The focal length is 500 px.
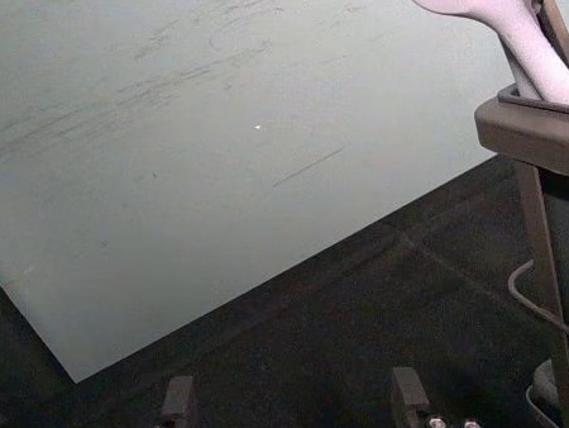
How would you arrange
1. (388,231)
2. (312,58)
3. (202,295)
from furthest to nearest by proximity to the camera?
(202,295) > (312,58) > (388,231)

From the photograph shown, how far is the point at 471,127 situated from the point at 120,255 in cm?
59.1

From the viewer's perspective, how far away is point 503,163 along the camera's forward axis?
457 millimetres

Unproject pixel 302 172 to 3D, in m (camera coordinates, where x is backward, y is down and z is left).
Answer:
(-0.750, -0.062, -0.027)

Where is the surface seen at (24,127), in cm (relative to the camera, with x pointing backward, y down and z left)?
(-59.9, -10.7, 32.0)

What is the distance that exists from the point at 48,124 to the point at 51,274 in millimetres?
203

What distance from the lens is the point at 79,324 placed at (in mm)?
705

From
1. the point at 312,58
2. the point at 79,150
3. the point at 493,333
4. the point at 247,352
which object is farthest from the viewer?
the point at 312,58

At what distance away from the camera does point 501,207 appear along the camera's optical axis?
410 millimetres

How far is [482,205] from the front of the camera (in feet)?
1.377

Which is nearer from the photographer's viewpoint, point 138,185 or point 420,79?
point 138,185

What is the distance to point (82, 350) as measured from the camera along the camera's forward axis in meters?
0.719

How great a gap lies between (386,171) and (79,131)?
1.514 ft

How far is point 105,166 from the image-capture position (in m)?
0.647

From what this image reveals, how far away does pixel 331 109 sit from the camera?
0.733 m

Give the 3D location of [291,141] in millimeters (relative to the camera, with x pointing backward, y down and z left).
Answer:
(-727, -107, -10)

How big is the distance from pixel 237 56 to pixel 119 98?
0.164m

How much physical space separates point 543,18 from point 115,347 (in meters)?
0.703

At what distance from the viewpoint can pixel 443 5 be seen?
0.565 feet

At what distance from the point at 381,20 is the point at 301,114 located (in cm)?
17.9

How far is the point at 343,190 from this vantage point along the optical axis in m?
0.785

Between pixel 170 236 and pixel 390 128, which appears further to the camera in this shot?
pixel 390 128

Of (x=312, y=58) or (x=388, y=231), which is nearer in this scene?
(x=388, y=231)
